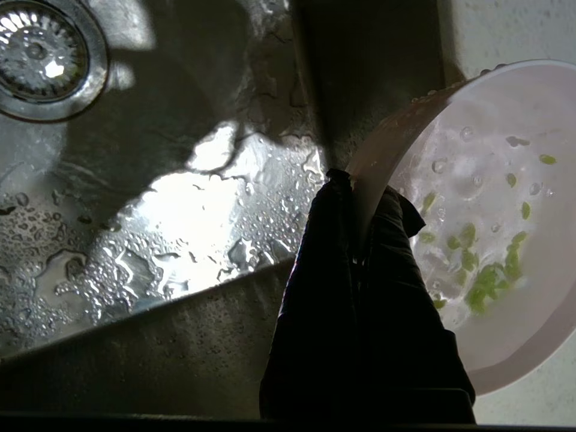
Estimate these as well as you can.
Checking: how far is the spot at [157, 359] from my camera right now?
around 0.440 metres

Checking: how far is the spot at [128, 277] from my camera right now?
around 0.412 metres

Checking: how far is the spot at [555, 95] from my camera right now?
around 0.145 metres

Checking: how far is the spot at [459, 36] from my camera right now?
around 0.228 metres

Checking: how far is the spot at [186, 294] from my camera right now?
around 0.437 metres

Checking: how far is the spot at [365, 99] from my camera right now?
around 0.305 metres

